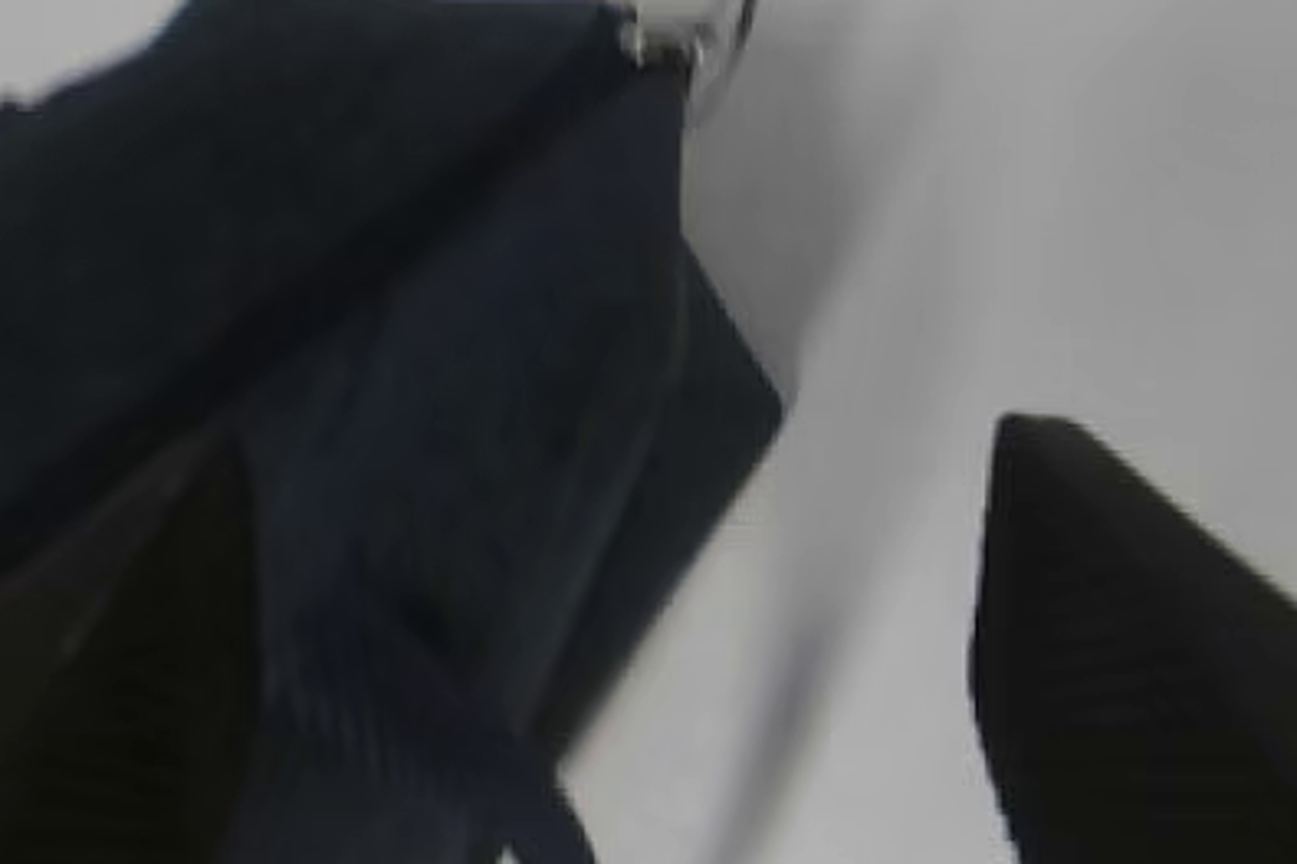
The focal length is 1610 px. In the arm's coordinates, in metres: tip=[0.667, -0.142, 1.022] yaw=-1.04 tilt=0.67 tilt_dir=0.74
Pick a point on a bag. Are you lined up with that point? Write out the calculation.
Bag: pixel (113, 573)
Spot straight below the gripper: (771, 556)
Gap right in the picture ≈ -0.024 m
Gap up in the picture ≈ -0.002 m
Picture right, in the arm's axes = (cos(yaw), sin(yaw)) = (cos(-1.04), sin(-1.04)) = (0.506, -0.862)
Picture up, in the arm's axes = (-sin(yaw), cos(yaw)) = (0.862, 0.506)
Move = gap right · picture right + gap up · picture up = -0.024 · (0.506, -0.862) + (-0.002) · (0.862, 0.506) = (-0.014, 0.020) m
Target = tip + move = (0.667, -0.142) + (-0.014, 0.020) = (0.653, -0.122) m
Length of the move = √((-0.014)² + 0.020²) = 0.024 m
Lined up (within 0.02 m)? 0.024 ≥ 0.02, so no
